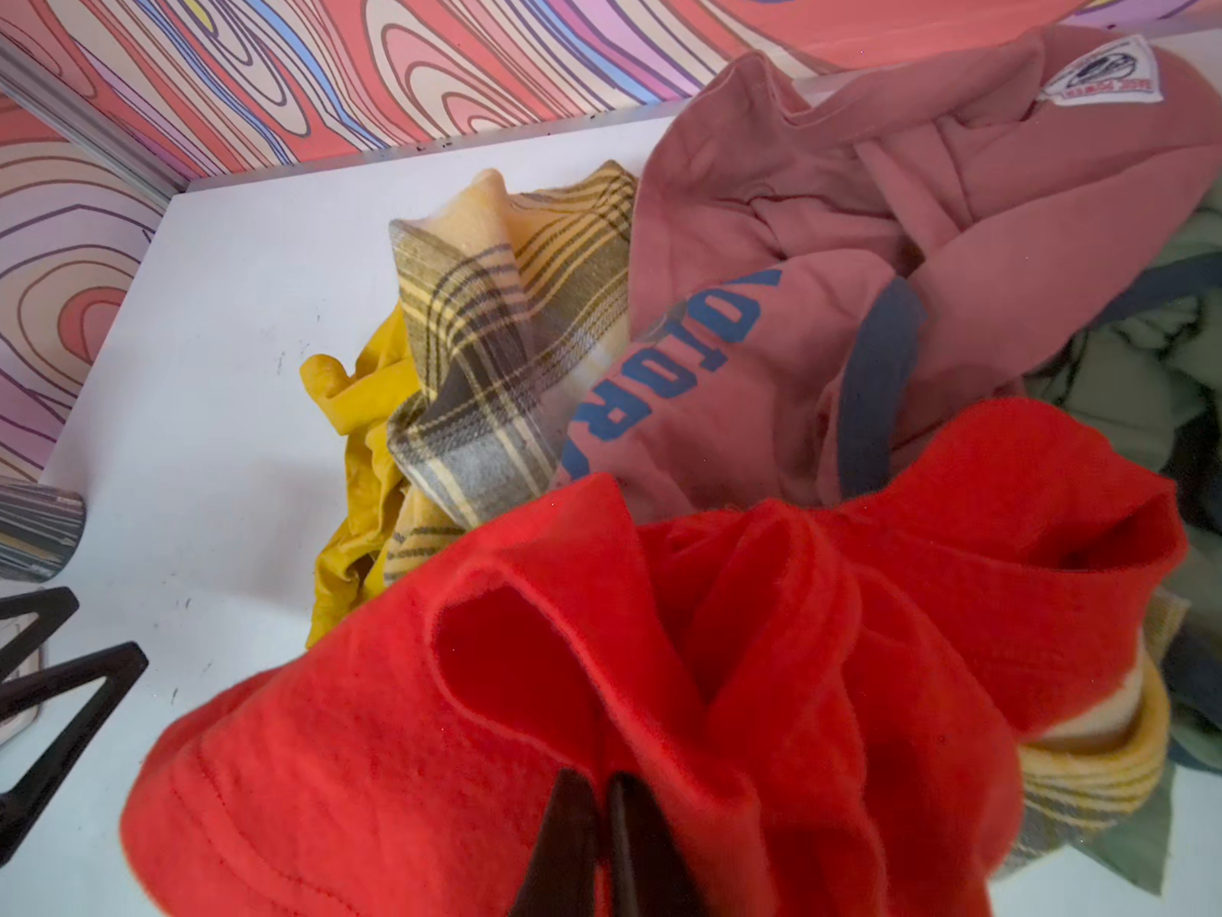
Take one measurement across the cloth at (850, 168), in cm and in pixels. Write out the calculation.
True span: about 21.0 cm
Endpoints: (700, 94), (1110, 298)
Apparent span = sqrt((1110 - 700)^2 + (298 - 94)^2) = 458 px
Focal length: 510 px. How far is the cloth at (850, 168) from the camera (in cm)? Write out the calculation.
Depth = focal length * true span / apparent span = 510 * 21.0 / 458 = 23.4 cm
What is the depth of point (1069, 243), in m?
0.173
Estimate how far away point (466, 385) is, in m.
0.168
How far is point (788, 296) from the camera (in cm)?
20.0
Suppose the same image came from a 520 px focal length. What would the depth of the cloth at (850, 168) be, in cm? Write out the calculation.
Depth = focal length * true span / apparent span = 520 * 21.0 / 458 = 23.8 cm
